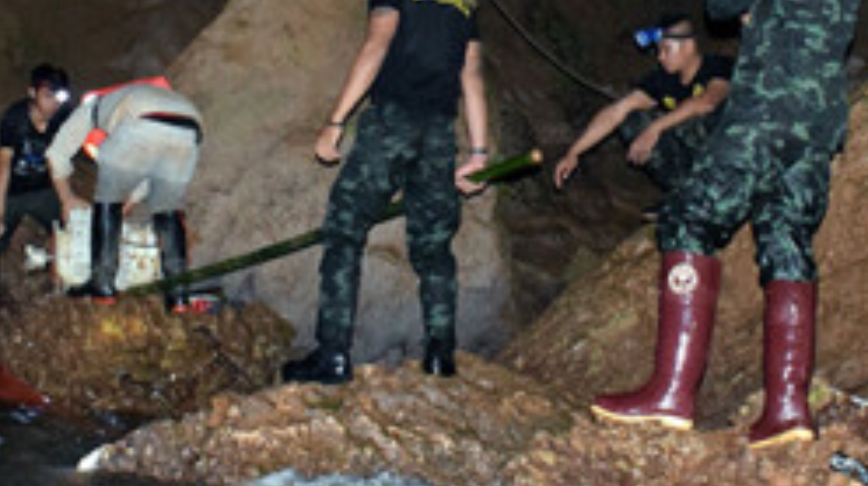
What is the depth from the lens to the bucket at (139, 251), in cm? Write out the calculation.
Edges: (128, 220), (131, 289)
Real span parallel to the image plane ≈ 37.0 cm
Span in the image = √((131 − 128)² + (289 − 220)²) = 69 px
Focal length ≈ 1620 px
Depth = focal length × real span ÷ span in the image = 1620 × 37.0 ÷ 69 = 868.7 cm
